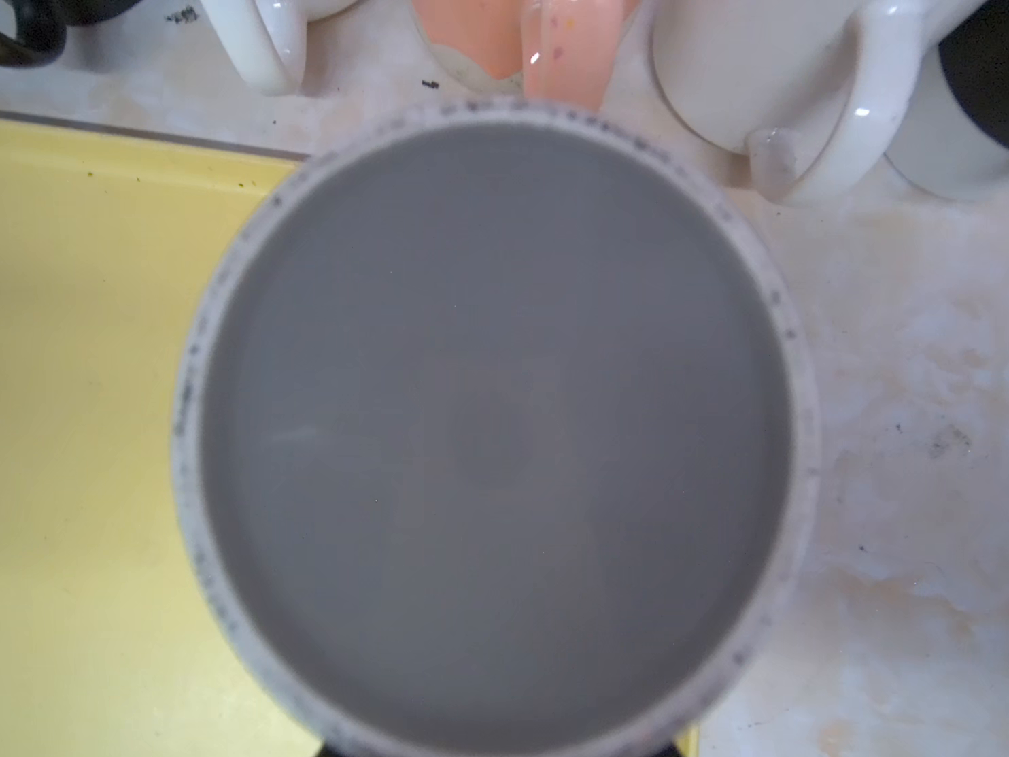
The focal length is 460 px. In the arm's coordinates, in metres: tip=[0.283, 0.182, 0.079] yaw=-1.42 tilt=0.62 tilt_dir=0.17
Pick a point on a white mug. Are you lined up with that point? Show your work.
White mug: pixel (758, 66)
Where the gripper would land, going straight down: (491, 570)
Error right in the picture ~ 0.084 m
Error up in the picture ~ 0.146 m
Picture right, in the arm's axes = (cos(yaw), sin(yaw)) = (cos(-1.42), sin(-1.42)) = (0.150, -0.989)
Picture up, in the arm's axes = (-sin(yaw), cos(yaw)) = (0.989, 0.150)
Move = error right * picture right + error up * picture up = 0.084 * (0.150, -0.989) + 0.146 * (0.989, 0.150) = (0.157, -0.061) m
Target = tip + move = (0.283, 0.182) + (0.157, -0.061) = (0.440, 0.121) m
Distance to move = sqrt(0.157**2 + (-0.061)**2) = 0.168 m
Lined up (within 0.02 m)? 0.168 >= 0.02, so no
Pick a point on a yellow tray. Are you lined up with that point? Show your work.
Yellow tray: pixel (56, 687)
Where the gripper would land, going straight down: (491, 570)
Error right in the picture ~ -0.148 m
Error up in the picture ~ -0.034 m
Picture right, in the arm's axes = (cos(yaw), sin(yaw)) = (cos(-1.42), sin(-1.42)) = (0.150, -0.989)
Picture up, in the arm's axes = (-sin(yaw), cos(yaw)) = (0.989, 0.150)
Move = error right * picture right + error up * picture up = -0.148 * (0.150, -0.989) + (-0.034) * (0.989, 0.150) = (-0.056, 0.141) m
Target = tip + move = (0.283, 0.182) + (-0.056, 0.141) = (0.227, 0.323) m
Distance to move = sqrt((-0.056)**2 + 0.141**2) = 0.152 m
Lined up (within 0.02 m)? 0.152 >= 0.02, so no
